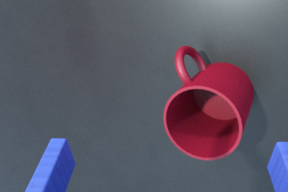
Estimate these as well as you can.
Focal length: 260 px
Which way is the mug, left or right of the gripper jaws? right
Give me the depth of the mug. (in m) 0.361
